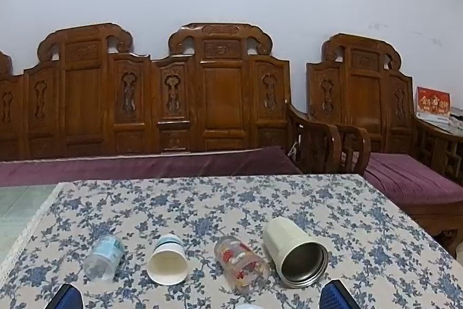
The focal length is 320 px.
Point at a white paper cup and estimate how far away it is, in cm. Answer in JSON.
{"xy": [169, 263], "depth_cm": 53.8}
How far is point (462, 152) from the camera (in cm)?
118.5
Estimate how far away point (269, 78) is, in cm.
154.4
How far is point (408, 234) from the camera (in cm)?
67.0
